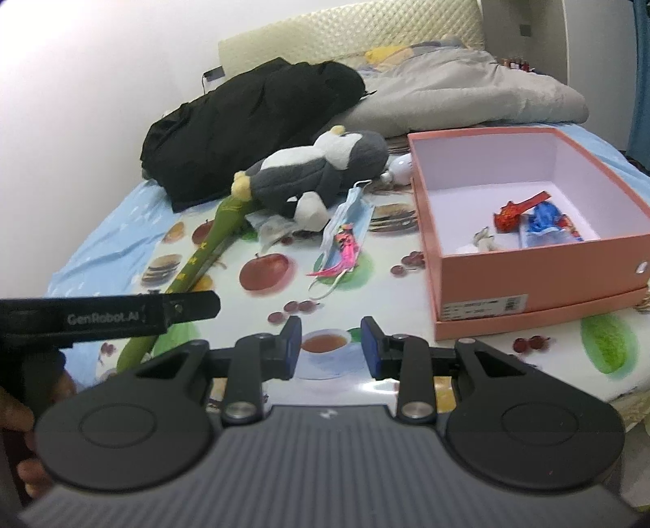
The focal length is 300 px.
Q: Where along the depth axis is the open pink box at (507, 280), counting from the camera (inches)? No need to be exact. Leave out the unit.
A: 10
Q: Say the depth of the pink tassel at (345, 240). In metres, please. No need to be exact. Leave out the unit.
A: 0.46
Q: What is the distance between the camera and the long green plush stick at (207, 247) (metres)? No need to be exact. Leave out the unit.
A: 0.51
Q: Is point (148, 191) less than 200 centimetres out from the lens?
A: yes
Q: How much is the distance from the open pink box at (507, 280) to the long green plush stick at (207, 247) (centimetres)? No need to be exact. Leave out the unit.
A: 47
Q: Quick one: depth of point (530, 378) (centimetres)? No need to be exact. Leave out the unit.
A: 6
